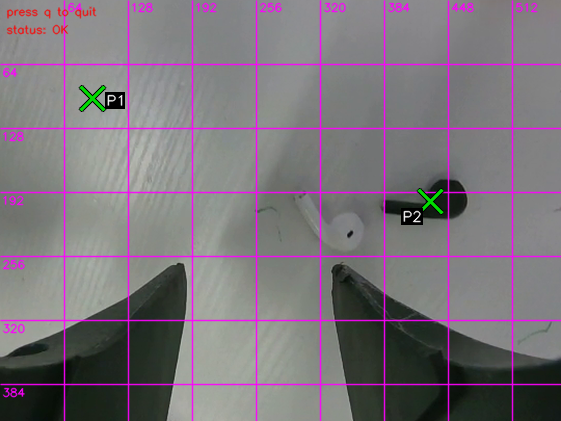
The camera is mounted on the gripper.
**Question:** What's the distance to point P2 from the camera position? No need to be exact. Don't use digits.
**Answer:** Seventeen centimetres

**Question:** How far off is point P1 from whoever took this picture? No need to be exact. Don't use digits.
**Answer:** Sixteen centimetres

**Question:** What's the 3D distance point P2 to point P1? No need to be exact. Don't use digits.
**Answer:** Fourteen centimetres

